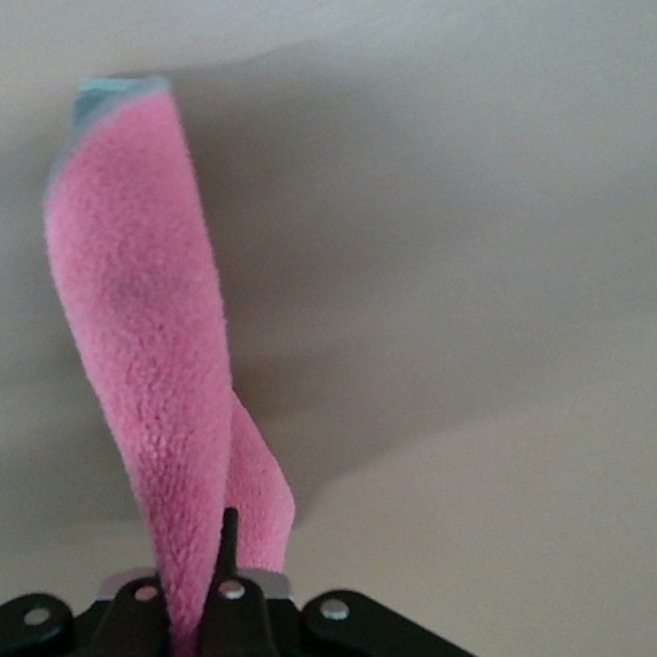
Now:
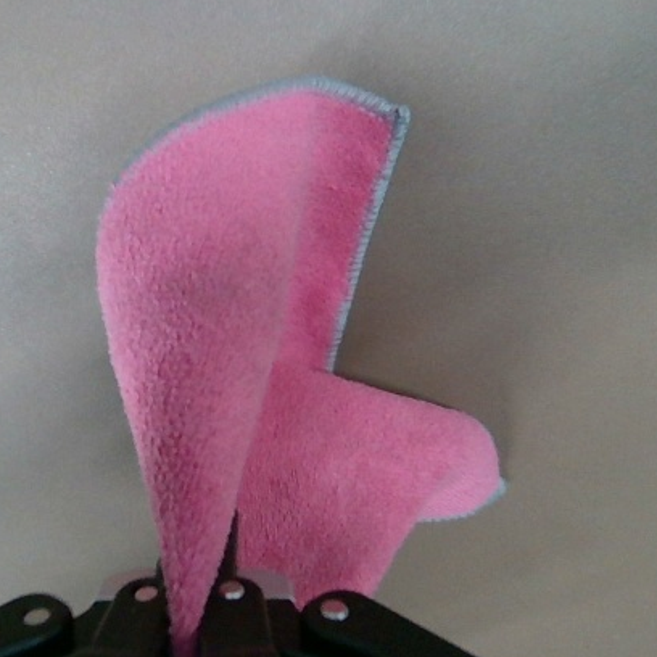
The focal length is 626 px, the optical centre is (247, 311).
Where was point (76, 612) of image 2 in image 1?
on the gripper
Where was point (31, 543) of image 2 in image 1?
out of view
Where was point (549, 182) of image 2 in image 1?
out of view
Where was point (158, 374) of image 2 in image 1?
moved
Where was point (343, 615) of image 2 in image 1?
on the gripper
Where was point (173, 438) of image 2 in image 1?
moved
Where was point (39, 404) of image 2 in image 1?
out of view
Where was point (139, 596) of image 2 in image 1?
on the gripper
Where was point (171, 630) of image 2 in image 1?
on the gripper
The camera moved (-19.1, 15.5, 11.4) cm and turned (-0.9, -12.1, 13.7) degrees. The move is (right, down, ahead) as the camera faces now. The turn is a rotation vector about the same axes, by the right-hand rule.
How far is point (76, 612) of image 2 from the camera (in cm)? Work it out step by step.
Same point in image 1: it moves with the camera, so can't triangulate
Depth ≈ 32.9 cm
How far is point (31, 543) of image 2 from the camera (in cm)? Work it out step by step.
Same point in image 1: out of view, so can't triangulate
Depth ≈ 31.2 cm
